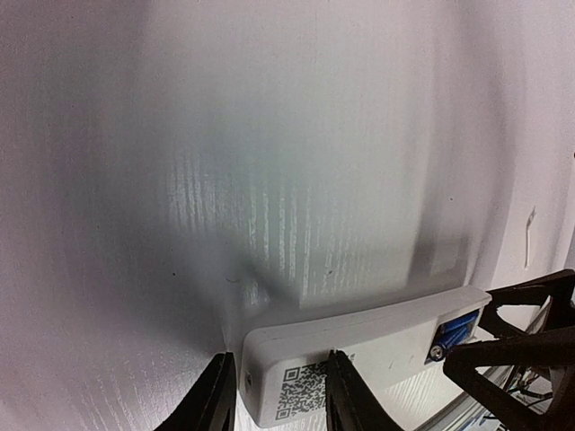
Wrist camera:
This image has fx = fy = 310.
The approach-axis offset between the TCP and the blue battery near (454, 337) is 1.2 inches.
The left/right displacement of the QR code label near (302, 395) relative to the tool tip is 0.3 inches right.
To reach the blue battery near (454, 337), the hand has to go right.
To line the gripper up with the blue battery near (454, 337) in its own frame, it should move 3.6 inches right and 1.2 inches down.
